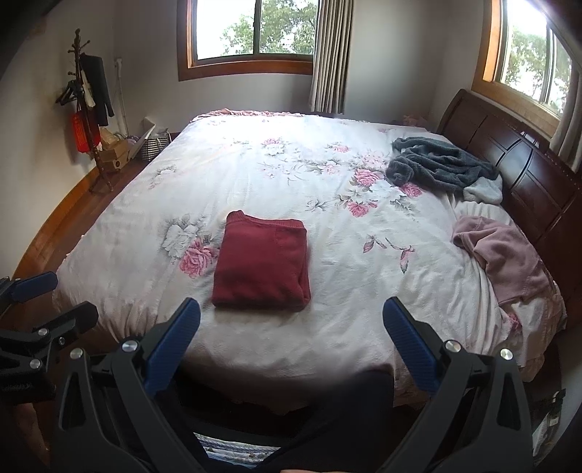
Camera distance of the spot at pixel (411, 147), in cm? 107.5 cm
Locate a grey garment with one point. (438, 163)
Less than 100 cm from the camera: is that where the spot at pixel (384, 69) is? No
